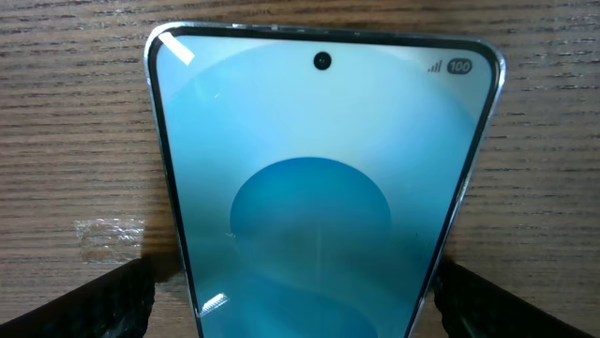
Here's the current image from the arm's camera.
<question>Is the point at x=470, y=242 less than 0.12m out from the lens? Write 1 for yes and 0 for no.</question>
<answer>1</answer>
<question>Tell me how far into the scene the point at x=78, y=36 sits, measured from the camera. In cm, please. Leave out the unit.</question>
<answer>6.5</answer>
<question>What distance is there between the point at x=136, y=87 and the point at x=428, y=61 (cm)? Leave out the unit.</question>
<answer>6.5</answer>
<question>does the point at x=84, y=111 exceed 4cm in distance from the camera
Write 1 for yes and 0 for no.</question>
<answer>1</answer>
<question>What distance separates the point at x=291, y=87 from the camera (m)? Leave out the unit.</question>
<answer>0.065</answer>
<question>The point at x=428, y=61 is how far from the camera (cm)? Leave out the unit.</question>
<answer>6.3</answer>
